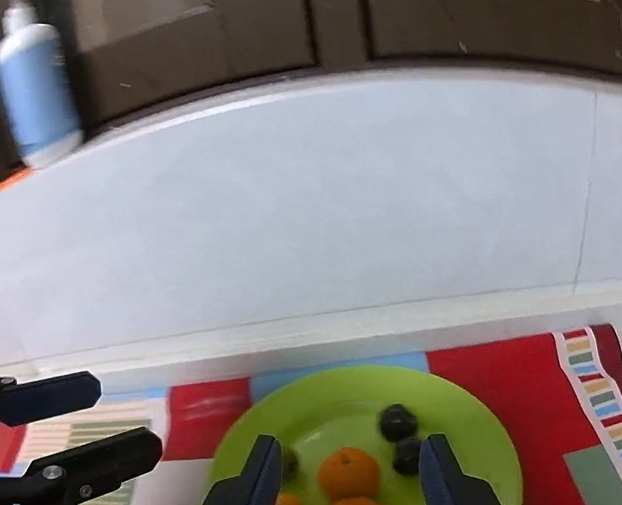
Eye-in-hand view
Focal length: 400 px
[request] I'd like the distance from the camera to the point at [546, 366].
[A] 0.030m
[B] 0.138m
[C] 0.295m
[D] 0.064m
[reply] [C] 0.295m
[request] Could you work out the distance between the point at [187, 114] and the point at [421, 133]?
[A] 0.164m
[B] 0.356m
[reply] [A] 0.164m
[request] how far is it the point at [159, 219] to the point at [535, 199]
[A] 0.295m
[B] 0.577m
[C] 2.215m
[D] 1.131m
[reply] [A] 0.295m
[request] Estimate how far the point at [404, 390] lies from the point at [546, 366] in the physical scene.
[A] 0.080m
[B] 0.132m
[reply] [B] 0.132m
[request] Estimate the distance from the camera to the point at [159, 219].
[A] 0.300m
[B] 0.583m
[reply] [A] 0.300m
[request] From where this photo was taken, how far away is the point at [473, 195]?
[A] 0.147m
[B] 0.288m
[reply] [B] 0.288m
